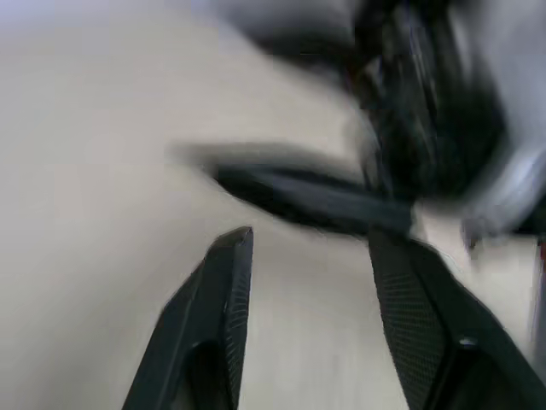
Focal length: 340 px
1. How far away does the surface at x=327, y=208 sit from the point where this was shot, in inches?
Roughly 4.0 in.
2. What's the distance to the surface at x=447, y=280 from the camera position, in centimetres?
Roughly 6.9 cm from the viewpoint.
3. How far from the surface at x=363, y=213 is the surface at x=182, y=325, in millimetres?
64 mm or so.
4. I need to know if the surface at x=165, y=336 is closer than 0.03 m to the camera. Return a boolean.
False
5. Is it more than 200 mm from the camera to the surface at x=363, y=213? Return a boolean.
False
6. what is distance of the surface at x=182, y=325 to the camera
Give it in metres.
It's roughly 0.063 m from the lens.
